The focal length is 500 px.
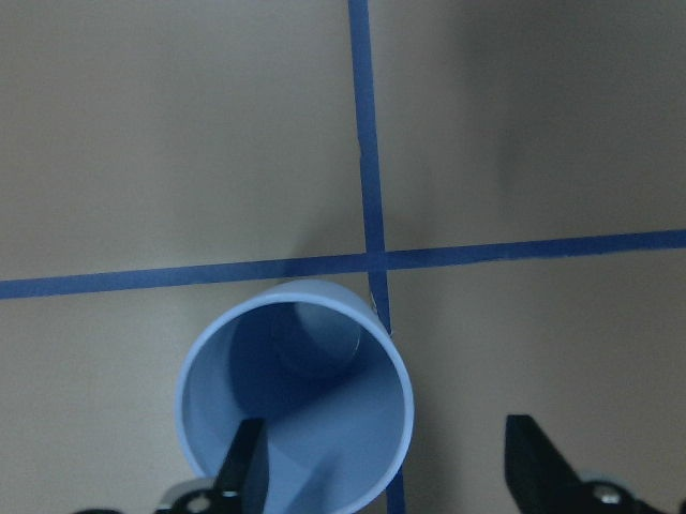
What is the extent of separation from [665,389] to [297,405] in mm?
198

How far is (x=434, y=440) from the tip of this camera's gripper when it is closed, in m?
0.123

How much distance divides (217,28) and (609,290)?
0.244 metres

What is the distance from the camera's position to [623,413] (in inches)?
10.58

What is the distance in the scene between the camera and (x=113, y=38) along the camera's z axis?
252 millimetres

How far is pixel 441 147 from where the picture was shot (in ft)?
0.840

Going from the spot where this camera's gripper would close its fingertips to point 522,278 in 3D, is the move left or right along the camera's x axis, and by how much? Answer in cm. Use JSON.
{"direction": "right", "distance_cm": 8.1}

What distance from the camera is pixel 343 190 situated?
0.258m

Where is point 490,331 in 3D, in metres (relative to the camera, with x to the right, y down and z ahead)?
(0.077, 0.039, 0.265)

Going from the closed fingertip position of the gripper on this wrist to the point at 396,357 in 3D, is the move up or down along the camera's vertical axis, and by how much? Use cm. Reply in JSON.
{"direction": "up", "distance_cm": 2.6}

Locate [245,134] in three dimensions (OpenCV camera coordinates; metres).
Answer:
(-0.051, -0.064, 0.256)

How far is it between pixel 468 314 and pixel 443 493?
10.1 cm

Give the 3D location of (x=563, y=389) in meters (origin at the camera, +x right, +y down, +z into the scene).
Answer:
(0.117, 0.070, 0.268)

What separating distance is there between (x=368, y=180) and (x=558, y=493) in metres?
0.177

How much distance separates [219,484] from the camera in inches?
4.47

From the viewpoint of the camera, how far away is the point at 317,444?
0.667 ft

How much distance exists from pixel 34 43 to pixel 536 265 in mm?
283

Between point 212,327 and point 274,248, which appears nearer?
point 212,327

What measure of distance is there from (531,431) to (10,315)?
26.6 cm

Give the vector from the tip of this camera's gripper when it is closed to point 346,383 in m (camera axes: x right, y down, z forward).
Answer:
(-0.012, 0.006, 0.091)

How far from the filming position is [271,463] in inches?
7.45

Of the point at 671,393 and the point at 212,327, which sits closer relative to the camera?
the point at 212,327

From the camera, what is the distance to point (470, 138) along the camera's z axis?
255 millimetres

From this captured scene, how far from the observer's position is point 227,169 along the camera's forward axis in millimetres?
258
